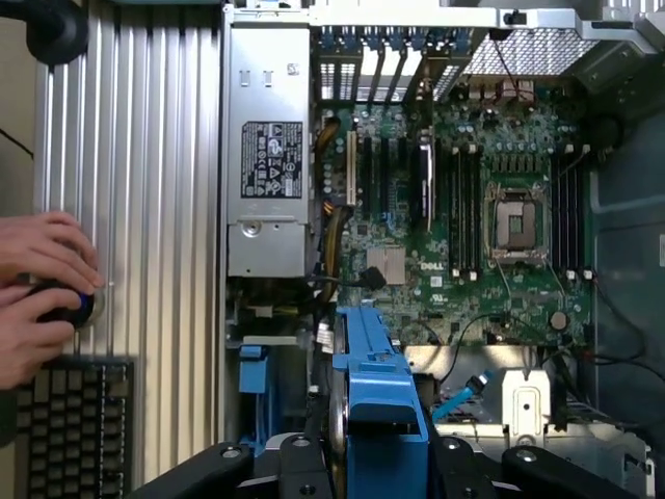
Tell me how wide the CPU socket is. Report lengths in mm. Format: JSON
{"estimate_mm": 77}
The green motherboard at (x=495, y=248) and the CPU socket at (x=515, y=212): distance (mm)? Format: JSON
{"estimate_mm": 51}
